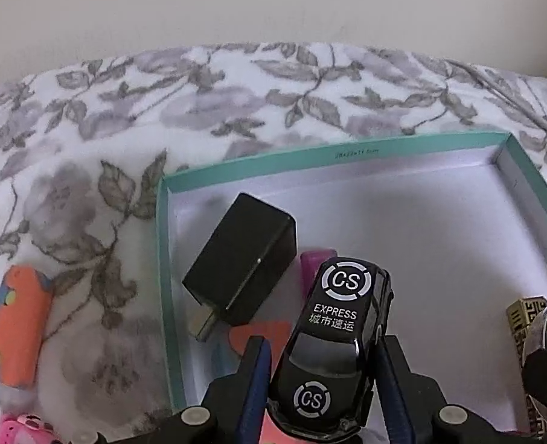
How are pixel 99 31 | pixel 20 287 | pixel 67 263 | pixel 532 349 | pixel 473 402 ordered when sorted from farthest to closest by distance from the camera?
pixel 99 31, pixel 67 263, pixel 20 287, pixel 473 402, pixel 532 349

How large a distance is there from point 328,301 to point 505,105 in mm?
280

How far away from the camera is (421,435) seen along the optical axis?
0.220 ft

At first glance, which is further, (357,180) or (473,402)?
(357,180)

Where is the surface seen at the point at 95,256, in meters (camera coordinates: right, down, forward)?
(-0.109, 0.019, 0.206)

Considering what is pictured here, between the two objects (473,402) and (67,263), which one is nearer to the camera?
(473,402)

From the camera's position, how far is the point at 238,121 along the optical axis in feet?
0.854

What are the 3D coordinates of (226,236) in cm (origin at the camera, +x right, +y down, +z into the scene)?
(-2.1, 0.6, 16.2)

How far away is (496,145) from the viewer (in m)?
0.221

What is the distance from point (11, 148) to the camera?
272mm

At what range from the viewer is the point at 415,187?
22.0 cm

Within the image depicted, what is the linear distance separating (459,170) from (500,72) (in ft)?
0.585

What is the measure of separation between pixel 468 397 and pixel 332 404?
9.8 cm

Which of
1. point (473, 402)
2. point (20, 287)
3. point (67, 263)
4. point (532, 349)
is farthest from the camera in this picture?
point (67, 263)

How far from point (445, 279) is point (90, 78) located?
349 mm

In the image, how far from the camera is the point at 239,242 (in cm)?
16.0

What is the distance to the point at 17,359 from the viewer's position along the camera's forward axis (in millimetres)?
154

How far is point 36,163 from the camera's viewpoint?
0.248m

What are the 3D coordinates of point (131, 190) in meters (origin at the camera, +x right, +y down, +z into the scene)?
(-0.093, -0.022, 0.230)

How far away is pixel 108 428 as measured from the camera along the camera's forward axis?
0.153 metres

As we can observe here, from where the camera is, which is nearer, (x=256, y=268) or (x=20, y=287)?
(x=256, y=268)

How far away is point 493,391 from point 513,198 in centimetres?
13.5

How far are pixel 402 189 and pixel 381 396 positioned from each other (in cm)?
15.1
